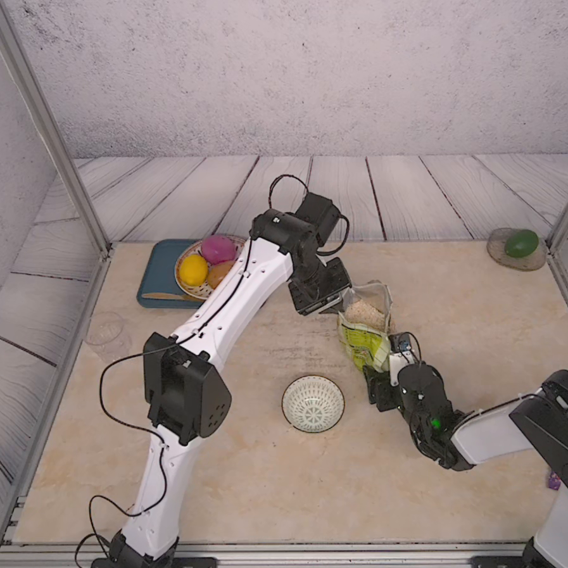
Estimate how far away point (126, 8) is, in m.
0.849
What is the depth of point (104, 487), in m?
0.853
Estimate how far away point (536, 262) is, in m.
1.186
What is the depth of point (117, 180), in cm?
113.3
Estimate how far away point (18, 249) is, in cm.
92.2
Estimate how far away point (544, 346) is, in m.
1.044
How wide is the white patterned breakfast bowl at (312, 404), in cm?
12.0
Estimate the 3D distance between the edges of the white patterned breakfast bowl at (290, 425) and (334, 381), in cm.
11.8
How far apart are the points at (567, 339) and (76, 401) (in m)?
1.043
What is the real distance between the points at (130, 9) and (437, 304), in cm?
86.1
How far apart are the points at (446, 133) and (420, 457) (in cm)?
66.9
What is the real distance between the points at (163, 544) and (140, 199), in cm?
79.3
